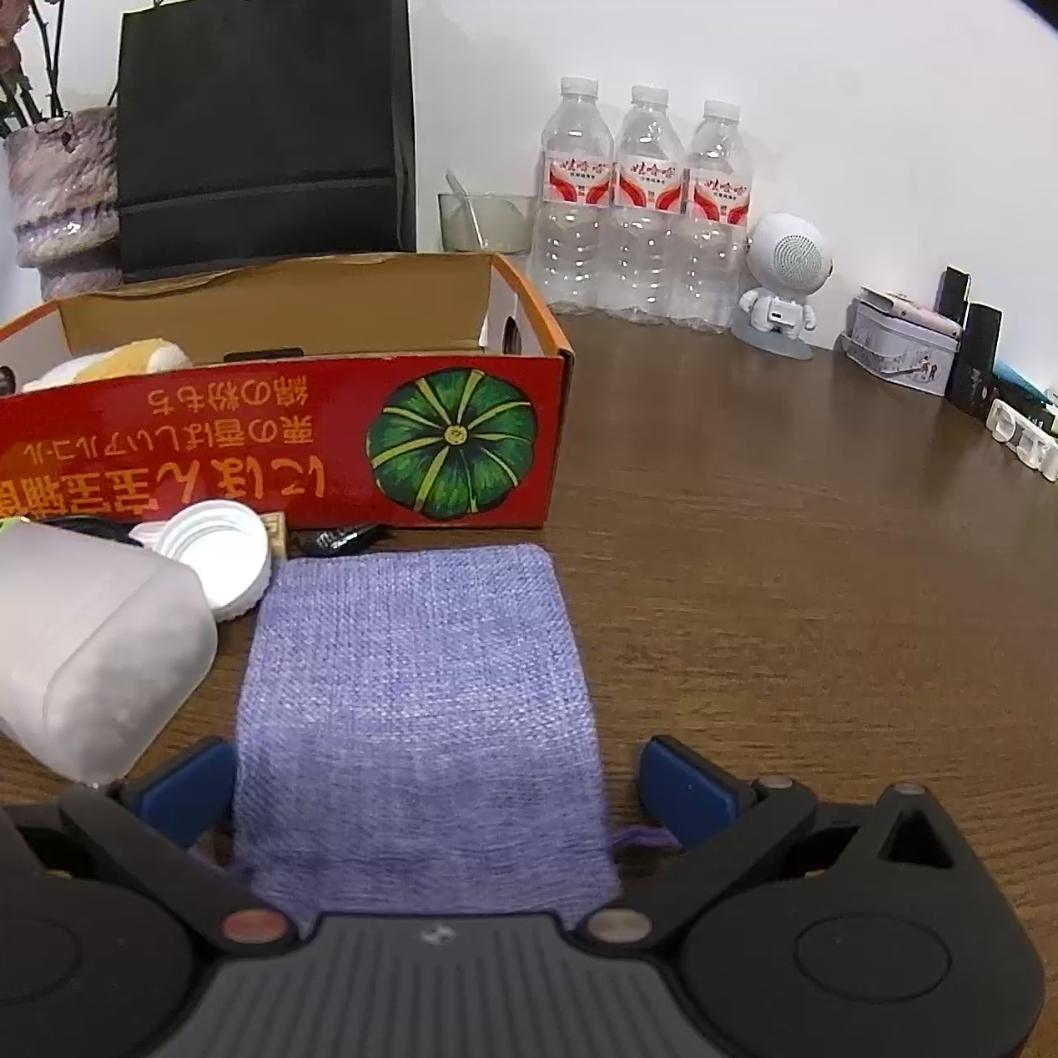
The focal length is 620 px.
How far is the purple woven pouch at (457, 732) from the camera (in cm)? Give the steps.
Real size ≈ 9.5 cm
Endpoints: (235, 730), (597, 734)
Size in the image = sqrt((597 - 235)^2 + (734 - 730)^2) = 362 px
Distance from the camera = focal length * real size / size in the image = 620 * 9.5 / 362 = 16.3 cm
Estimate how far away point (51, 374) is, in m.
0.275
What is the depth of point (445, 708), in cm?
16.3
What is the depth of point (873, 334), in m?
0.452
